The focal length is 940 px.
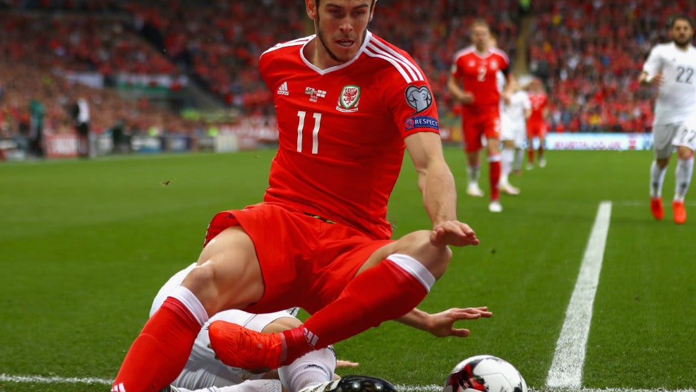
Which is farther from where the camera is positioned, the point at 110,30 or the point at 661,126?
the point at 110,30

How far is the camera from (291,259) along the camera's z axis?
3.52 meters

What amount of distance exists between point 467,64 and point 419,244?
10.2 meters

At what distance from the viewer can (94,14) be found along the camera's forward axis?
1731 inches

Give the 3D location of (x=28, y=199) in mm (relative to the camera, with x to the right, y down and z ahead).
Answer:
(-4778, 58, 13975)

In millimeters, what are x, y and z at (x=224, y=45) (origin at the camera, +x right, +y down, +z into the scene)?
(-5970, -7304, 45468)

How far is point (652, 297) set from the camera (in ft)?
19.5

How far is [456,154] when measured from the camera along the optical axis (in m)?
30.5

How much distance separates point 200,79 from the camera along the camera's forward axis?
43733mm

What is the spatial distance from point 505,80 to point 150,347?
15.2 meters

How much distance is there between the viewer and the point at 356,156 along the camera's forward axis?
3.81 m

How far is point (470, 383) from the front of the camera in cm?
333

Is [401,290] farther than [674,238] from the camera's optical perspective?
No

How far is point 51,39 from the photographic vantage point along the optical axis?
4077 cm

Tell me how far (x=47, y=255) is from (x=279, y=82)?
5066 mm

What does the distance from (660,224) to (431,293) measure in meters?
4.87

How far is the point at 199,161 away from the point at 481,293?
20.7m

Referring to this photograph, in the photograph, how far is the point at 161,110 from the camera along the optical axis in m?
39.9

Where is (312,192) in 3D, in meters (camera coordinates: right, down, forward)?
(-0.14, -0.01, 3.79)

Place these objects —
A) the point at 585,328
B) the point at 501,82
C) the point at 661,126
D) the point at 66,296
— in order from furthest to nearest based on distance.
the point at 501,82 → the point at 661,126 → the point at 66,296 → the point at 585,328

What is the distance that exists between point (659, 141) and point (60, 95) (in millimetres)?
29114

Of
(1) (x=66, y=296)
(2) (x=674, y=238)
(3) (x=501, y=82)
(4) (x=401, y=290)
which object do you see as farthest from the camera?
(3) (x=501, y=82)
